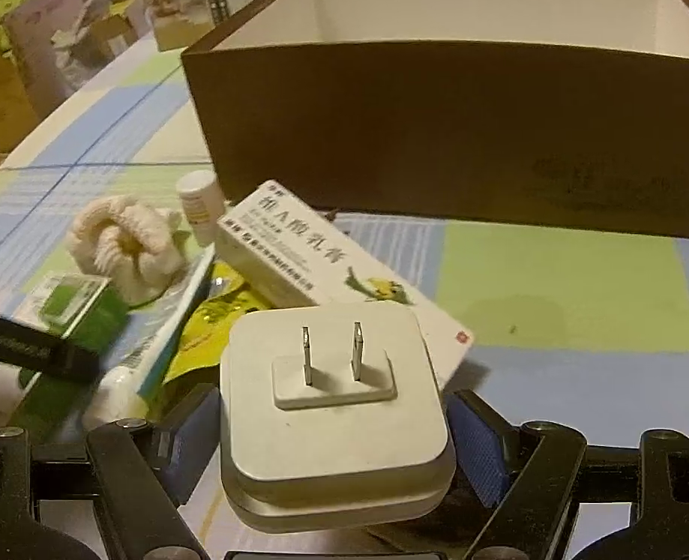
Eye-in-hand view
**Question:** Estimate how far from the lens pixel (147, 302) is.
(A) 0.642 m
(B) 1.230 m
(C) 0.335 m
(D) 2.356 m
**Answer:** C

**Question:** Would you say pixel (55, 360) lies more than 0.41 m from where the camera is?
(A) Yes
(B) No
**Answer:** B

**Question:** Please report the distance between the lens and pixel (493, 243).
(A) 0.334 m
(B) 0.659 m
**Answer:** A

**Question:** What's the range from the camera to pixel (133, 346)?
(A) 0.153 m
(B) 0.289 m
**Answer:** B

